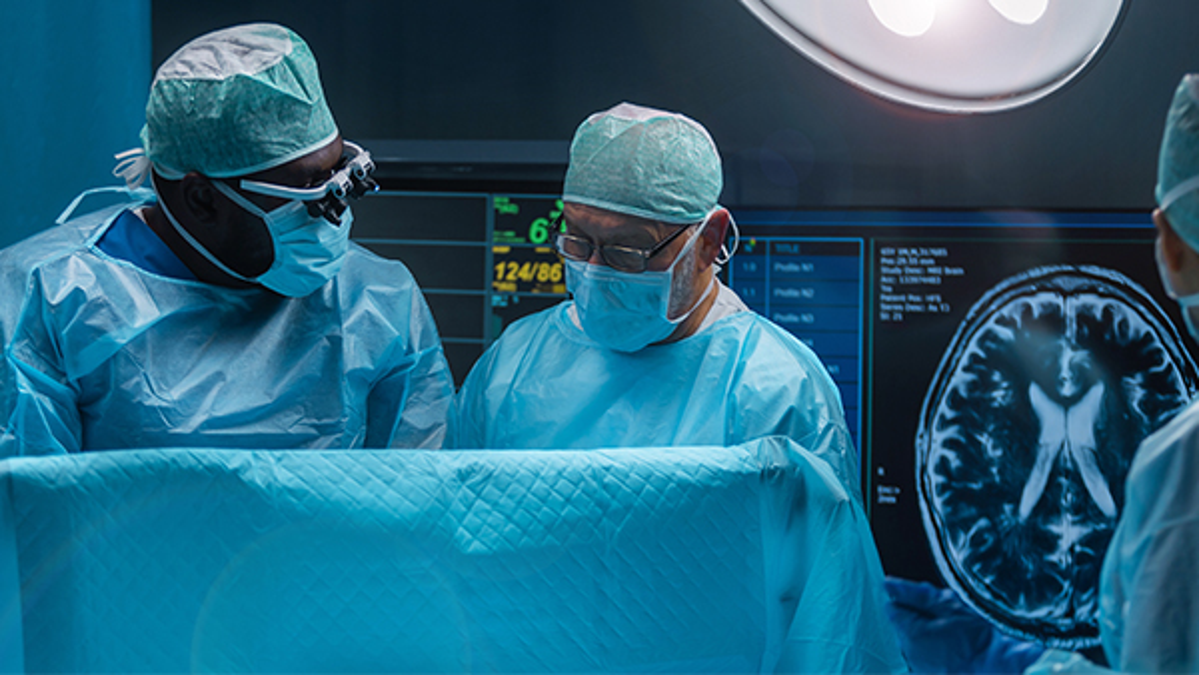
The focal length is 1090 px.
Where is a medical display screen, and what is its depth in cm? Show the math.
Pixel: (912, 366)
Edge pixels: (366, 198), (1152, 432)
Apparent span = √((1152 - 366)² + (432 - 198)²) = 820 px
Actual span ≈ 135.2 cm
Distance = focal length · actual span / apparent span = 1090 · 135.2 / 820 = 179.7 cm
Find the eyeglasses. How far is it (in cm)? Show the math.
Pixel: (330, 188)
Edge pixels: (242, 188), (372, 172)
Apparent span = √((372 - 242)² + (188 - 172)²) = 131 px
Actual span ≈ 14.6 cm
Distance = focal length · actual span / apparent span = 1090 · 14.6 / 131 = 121.5 cm
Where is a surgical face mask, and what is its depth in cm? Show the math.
Pixel: (290, 246)
Edge pixels: (166, 216), (344, 258)
Apparent span = √((344 - 166)² + (258 - 216)²) = 183 px
Actual span ≈ 20.3 cm
Distance = focal length · actual span / apparent span = 1090 · 20.3 / 183 = 120.9 cm
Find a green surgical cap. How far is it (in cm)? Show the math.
Pixel: (236, 104)
Edge pixels: (142, 132), (318, 80)
Apparent span = √((318 - 142)² + (132 - 80)²) = 184 px
Actual span ≈ 19.8 cm
Distance = focal length · actual span / apparent span = 1090 · 19.8 / 184 = 117.3 cm
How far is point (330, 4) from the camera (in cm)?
190.7
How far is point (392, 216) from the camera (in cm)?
188.0
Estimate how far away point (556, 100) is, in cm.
187.4
